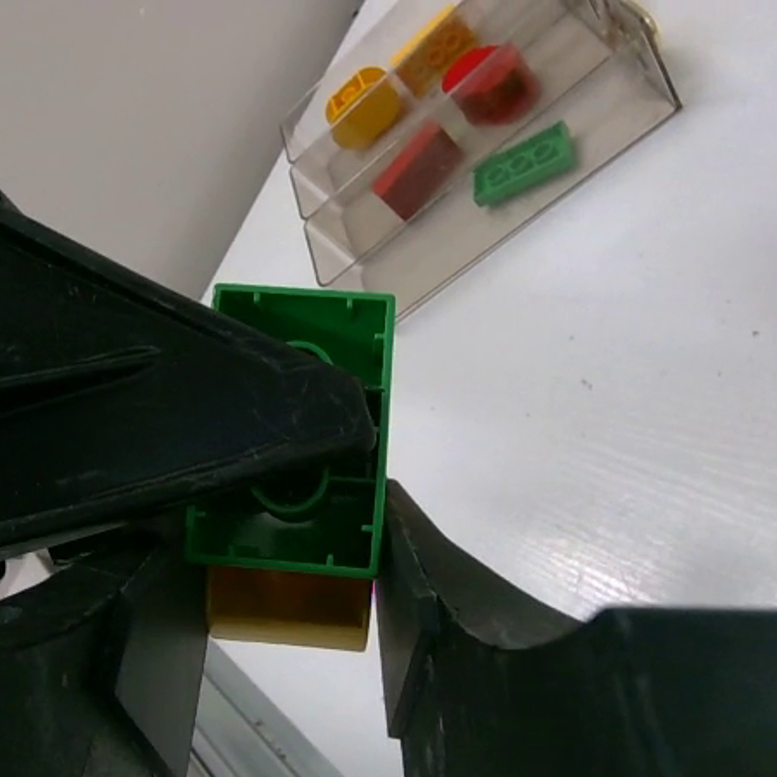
Question: Length of the straight line joining the green lego at (541, 156) and the yellow lego at (365, 107) in centimeters? Round it. Leave out the unit.
Answer: 19

Question: Does the width of the yellow lego at (365, 107) exceed 4 centimetres? (Y/N)
Answer: Y

Question: How far away does the yellow lego at (365, 107) sit from the point where this was shot in centimeters? Round it. Leave out the unit.
Answer: 55

